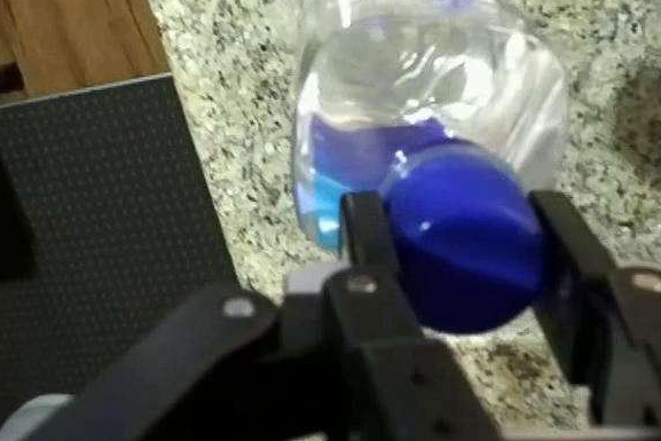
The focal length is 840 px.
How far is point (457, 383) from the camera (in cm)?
9.7
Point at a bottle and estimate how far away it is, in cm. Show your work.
Position in the image: (429, 83)
Edges: (294, 123), (565, 138)
Size in the image = √((565 − 294)² + (138 − 123)²) = 271 px
True size ≈ 6.6 cm
Distance = focal length × true size ÷ size in the image = 840 × 6.6 ÷ 271 = 20.5 cm
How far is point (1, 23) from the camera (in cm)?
163.0
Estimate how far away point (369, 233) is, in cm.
15.0
